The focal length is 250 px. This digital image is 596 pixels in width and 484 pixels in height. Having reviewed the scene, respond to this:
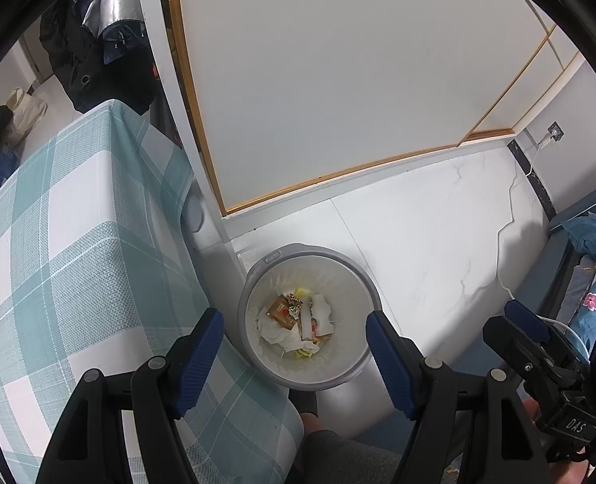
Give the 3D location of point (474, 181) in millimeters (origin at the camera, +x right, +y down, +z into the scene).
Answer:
(698, -249, 766)

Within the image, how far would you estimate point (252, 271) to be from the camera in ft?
1.08

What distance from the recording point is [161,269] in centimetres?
18.5

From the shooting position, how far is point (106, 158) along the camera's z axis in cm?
14.0

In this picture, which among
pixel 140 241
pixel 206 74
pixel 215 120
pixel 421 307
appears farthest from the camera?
pixel 421 307

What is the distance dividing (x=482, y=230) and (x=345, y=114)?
69.5 cm

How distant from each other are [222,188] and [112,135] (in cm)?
23.2

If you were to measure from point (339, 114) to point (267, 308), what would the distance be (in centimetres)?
39.2

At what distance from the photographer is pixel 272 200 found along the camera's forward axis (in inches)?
19.50

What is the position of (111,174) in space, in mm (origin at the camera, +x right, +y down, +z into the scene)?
(-139, -53, 140)

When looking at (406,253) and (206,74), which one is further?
(406,253)

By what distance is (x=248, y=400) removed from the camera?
0.22 m

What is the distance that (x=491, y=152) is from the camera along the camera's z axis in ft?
2.85

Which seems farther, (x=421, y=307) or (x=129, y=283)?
(x=421, y=307)

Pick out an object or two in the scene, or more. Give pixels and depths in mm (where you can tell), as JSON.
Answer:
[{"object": "pale marble-look floor", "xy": [432, 240], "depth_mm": 645}, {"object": "counter", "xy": [74, 240]}]

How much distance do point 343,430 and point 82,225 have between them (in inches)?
24.10

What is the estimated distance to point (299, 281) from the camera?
0.50 metres

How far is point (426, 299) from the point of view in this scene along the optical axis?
22.98 inches
